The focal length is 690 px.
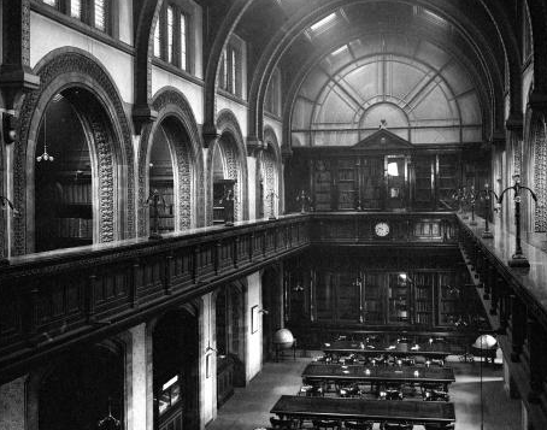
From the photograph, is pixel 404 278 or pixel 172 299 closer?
pixel 172 299

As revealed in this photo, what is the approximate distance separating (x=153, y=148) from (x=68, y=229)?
3658mm

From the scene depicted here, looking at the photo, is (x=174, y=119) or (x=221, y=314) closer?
(x=174, y=119)

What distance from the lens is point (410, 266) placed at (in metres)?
24.1

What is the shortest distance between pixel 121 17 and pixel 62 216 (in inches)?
327

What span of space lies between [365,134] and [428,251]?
17.5ft

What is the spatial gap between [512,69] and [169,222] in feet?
30.4

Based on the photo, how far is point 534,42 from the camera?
12.9 meters

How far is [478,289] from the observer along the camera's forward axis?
1276 cm

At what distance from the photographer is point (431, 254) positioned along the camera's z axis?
2367cm

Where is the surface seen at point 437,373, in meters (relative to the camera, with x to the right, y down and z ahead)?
(4.21, 4.07, 17.41)

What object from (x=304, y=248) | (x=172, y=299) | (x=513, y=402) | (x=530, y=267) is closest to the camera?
(x=530, y=267)

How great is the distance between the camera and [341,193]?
1019 inches

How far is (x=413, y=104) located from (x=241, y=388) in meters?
12.5

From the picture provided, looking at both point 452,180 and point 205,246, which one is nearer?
point 205,246

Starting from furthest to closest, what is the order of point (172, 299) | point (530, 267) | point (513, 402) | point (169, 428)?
point (513, 402) → point (169, 428) → point (172, 299) → point (530, 267)

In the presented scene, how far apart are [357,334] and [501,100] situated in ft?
30.8

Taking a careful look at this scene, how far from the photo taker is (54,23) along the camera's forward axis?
10.6 m

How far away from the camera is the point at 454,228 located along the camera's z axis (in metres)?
22.4

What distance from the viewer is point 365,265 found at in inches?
960

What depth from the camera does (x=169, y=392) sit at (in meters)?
15.0

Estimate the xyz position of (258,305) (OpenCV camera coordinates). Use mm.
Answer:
(-471, 2836, 21589)

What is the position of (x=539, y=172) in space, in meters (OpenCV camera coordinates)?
(5.94, -0.94, 15.31)
